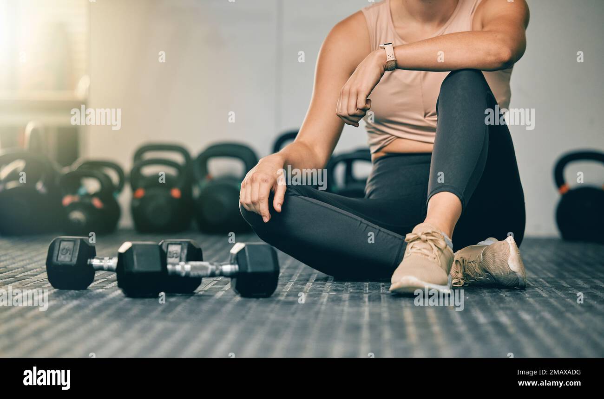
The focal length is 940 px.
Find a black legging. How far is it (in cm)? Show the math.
Location: (410, 192)
Endpoints: (287, 252), (511, 144)
Apparent size = sqrt((511 - 287)**2 + (252 - 144)**2) = 249 px
Physical size ~ 46.2 cm
Depth = focal length * physical size / apparent size = 940 * 46.2 / 249 = 174.4 cm
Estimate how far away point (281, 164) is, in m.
1.711
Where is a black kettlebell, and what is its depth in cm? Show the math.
Location: (221, 189)
Endpoints: (216, 232), (226, 143)
Apparent size = sqrt((226 - 216)**2 + (232 - 143)**2) = 90 px
Physical size ~ 29.5 cm
Depth = focal length * physical size / apparent size = 940 * 29.5 / 90 = 308.1 cm
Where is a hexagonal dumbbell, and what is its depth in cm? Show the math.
Location: (86, 262)
Endpoints: (46, 262), (201, 260)
Apparent size = sqrt((201 - 46)**2 + (262 - 260)**2) = 155 px
Physical size ~ 28.0 cm
Depth = focal length * physical size / apparent size = 940 * 28.0 / 155 = 169.8 cm
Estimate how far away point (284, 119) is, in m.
3.568
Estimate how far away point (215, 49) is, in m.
3.611
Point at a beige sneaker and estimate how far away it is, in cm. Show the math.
Location: (489, 264)
Endpoints: (451, 267), (523, 263)
Apparent size = sqrt((523 - 451)**2 + (267 - 263)**2) = 72 px
Physical size ~ 13.3 cm
Depth = focal length * physical size / apparent size = 940 * 13.3 / 72 = 173.6 cm
